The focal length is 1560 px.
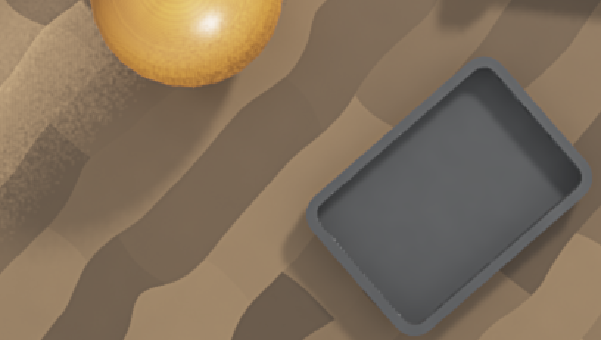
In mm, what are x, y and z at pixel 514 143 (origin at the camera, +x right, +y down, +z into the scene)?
(80, -10, 577)

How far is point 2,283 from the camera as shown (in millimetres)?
589

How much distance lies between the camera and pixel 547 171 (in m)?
0.577

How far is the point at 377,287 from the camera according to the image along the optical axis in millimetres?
580

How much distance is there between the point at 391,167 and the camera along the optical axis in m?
0.579

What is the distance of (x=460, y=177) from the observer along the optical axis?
0.578m

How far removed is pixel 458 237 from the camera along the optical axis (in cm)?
57.8

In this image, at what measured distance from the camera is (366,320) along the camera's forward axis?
58.3 centimetres

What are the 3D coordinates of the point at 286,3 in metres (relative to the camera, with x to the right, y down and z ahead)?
(-0.005, -0.062, 0.584)

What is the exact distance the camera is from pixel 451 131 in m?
0.578

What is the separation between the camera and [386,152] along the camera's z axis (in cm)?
57.9

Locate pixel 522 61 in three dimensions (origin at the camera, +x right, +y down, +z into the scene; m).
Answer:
(0.083, -0.041, 0.580)
